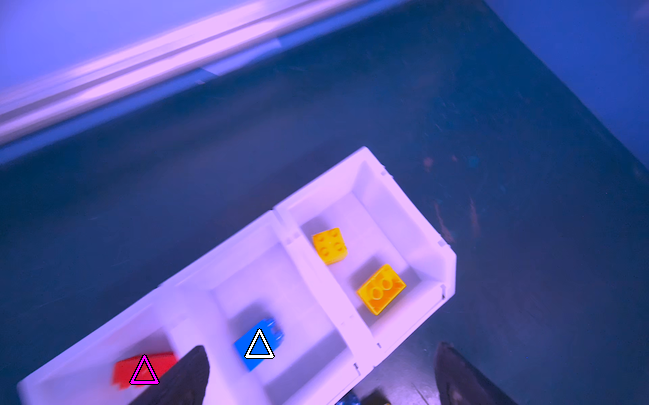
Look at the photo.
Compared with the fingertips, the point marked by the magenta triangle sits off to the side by 0.18m left.
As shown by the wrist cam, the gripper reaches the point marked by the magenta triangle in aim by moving down.
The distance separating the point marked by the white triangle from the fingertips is 0.17m.
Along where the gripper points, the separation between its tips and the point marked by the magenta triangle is 0.08m.
